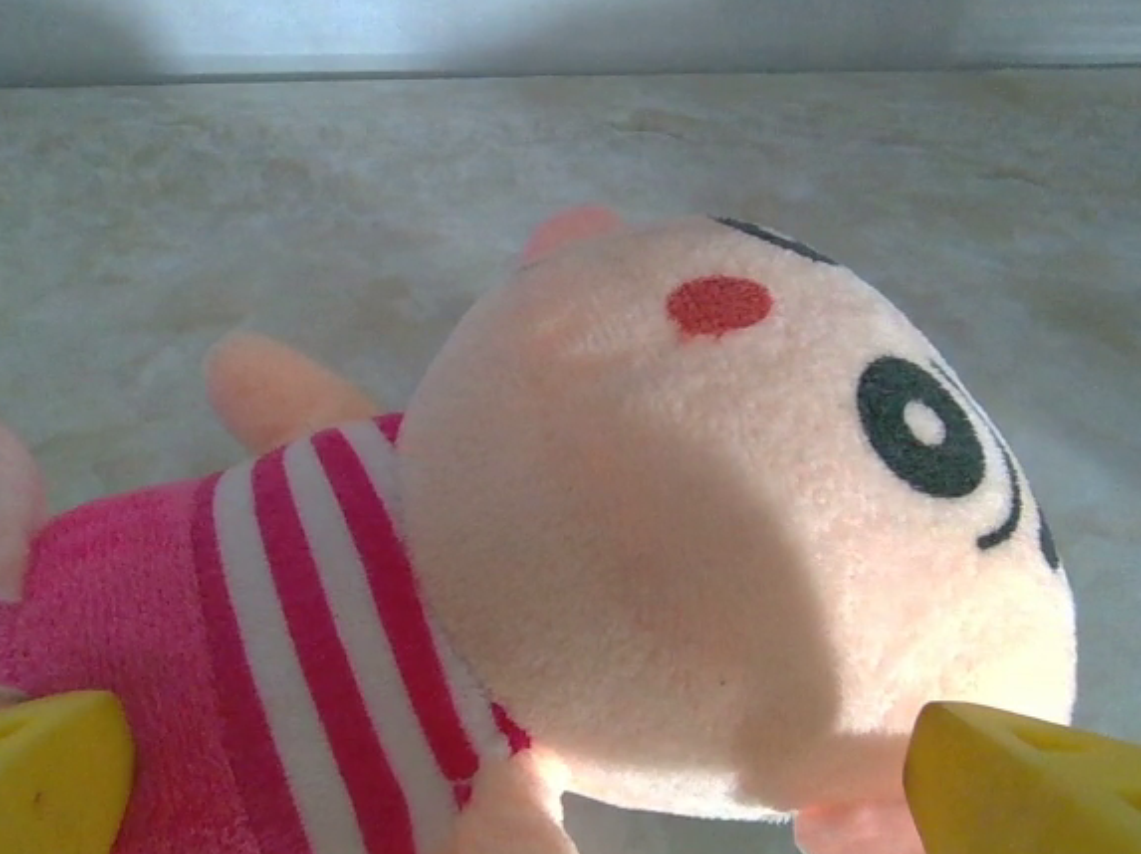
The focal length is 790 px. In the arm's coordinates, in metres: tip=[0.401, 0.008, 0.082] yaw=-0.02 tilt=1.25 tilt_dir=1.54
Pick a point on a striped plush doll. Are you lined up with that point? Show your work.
Striped plush doll: at (684, 546)
Going straight down, the gripper lands at: (512, 786)
Error right in the picture ≈ 0.021 m
Error up in the picture ≈ 0.020 m
Picture right, in the arm's axes = (cos(yaw), sin(yaw)) = (cos(-0.02), sin(-0.02)) = (1.000, -0.020)
Picture up, in the arm's axes = (-sin(yaw), cos(yaw)) = (0.020, 1.000)
Move = error right × picture right + error up × picture up = 0.021 × (1.000, -0.020) + 0.020 × (0.020, 1.000) = (0.021, 0.020) m
Goal = tip + move = (0.401, 0.008) + (0.021, 0.020) = (0.422, 0.028) m
Length of the move = √(0.021² + 0.020²) = 0.029 m
Lined up (within 0.02 m)? 0.029 ≥ 0.02, so no
